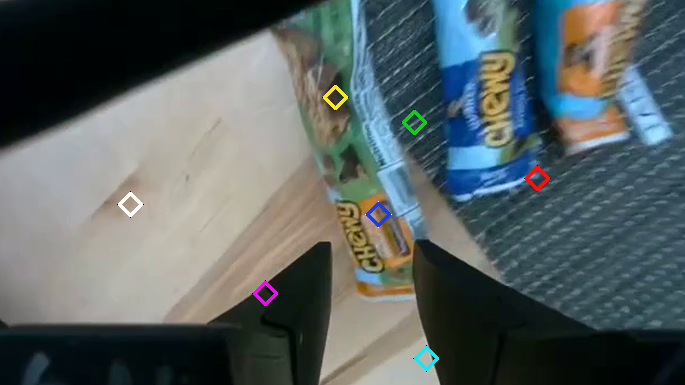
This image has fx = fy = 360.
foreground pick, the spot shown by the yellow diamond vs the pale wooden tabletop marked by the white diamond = spot shown by the yellow diamond
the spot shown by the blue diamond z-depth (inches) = 6
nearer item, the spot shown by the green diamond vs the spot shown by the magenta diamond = spot shown by the magenta diamond
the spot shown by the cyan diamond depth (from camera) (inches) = 7
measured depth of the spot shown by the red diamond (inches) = 6
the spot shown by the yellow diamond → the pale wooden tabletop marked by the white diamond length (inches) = 4
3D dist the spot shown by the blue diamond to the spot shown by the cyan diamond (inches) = 3
